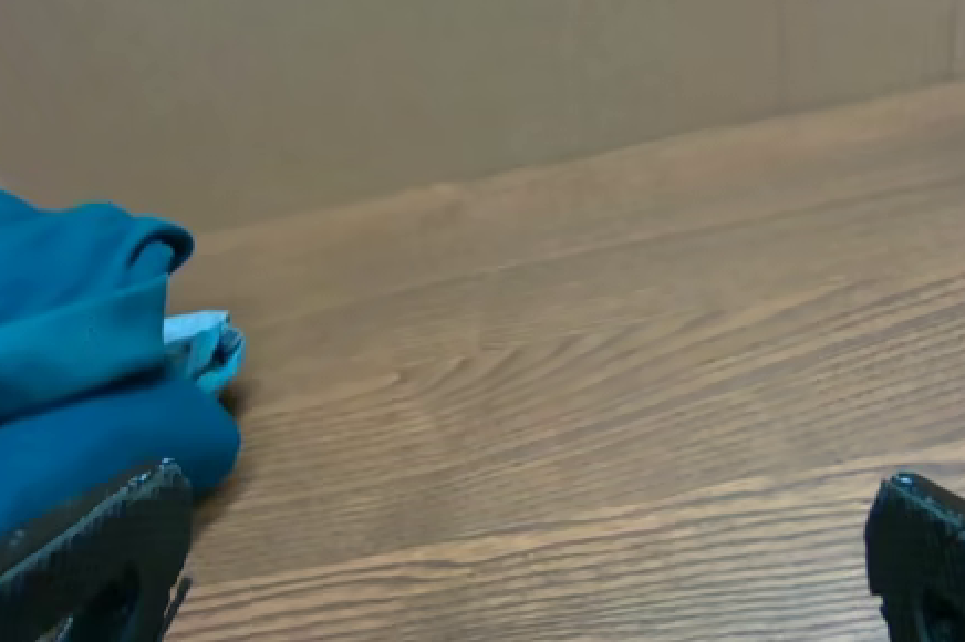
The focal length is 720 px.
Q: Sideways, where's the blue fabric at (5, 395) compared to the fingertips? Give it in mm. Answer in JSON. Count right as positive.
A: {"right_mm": -195}
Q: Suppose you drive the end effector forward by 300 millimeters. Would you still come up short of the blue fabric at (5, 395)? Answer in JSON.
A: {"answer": false}
